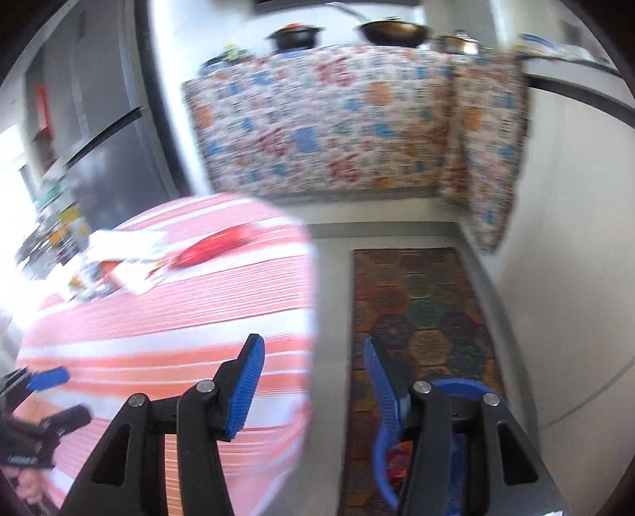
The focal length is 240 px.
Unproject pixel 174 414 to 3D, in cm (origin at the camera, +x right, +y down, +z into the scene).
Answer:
(-4.5, 4.6, 6.1)

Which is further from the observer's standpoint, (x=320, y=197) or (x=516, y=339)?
(x=320, y=197)

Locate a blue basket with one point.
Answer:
[462, 391]

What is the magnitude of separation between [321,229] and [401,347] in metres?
0.612

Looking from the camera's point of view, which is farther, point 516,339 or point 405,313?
point 405,313

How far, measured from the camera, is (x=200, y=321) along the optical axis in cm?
23.8

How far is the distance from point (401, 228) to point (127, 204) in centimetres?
133.1

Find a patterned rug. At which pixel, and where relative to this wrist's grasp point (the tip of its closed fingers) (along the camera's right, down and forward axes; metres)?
[421,302], offset (0.371, 0.058, 0.651)

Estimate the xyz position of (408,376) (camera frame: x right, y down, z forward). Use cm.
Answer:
(3.5, 3.7, 7.9)

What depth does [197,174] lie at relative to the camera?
845 mm

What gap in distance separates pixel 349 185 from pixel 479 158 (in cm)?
48.3

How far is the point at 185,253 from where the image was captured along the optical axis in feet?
0.966

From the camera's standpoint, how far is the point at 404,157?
760 millimetres

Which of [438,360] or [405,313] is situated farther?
[405,313]

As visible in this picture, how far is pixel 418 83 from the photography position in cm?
55.5

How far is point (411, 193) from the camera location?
85.6 cm

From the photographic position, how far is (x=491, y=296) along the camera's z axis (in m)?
0.700

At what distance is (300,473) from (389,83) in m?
1.142

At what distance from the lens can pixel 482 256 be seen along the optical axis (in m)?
0.719
